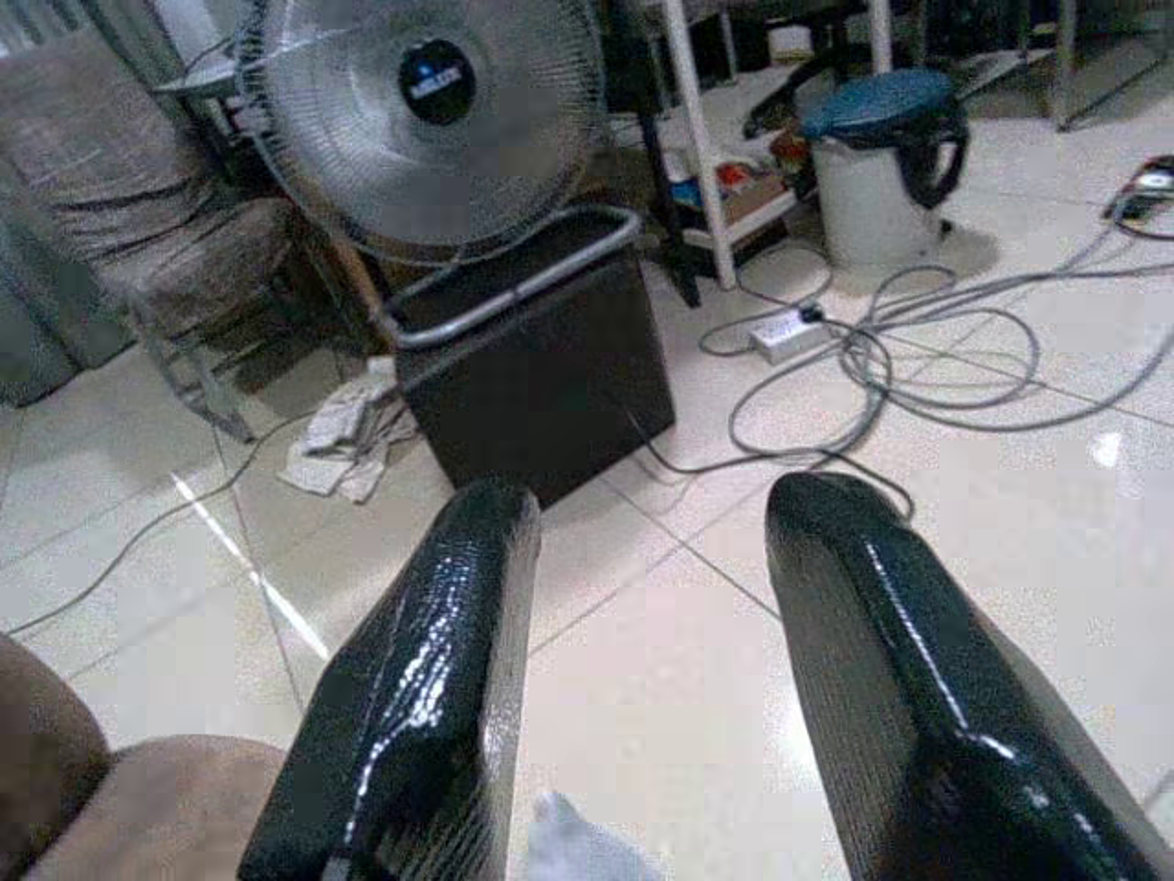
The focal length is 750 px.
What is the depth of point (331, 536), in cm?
125.8
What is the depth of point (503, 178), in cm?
99.4
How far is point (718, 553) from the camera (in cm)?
98.1
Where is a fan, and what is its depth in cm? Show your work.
Location: (433, 129)
Opposite edges: (252, 133), (602, 133)
Size in the image = 602 - 252 = 350 px
Real size ≈ 44.8 cm
Depth = focal length · real size / size in the image = 750 · 44.8 / 350 = 96.0 cm
